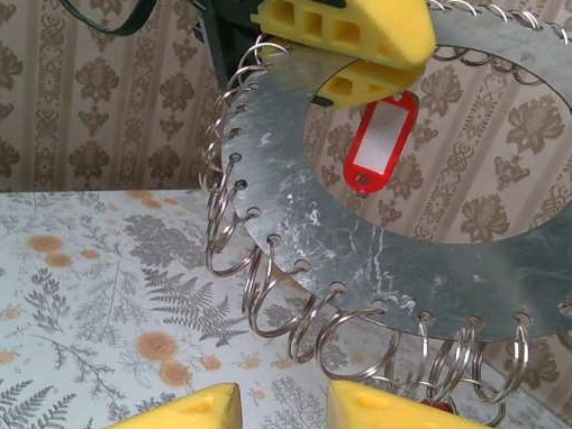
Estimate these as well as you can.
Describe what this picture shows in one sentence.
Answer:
A yellow-fingered gripper holds a flat grey metal ring with many small wire rings looped through holes along its edge, with a red tag visible through its opening, above a surface printed with ferns and flowers and in front of patterned wallpaper.
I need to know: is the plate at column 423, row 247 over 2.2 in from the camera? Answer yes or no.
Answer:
yes
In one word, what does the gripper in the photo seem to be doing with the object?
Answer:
Holding
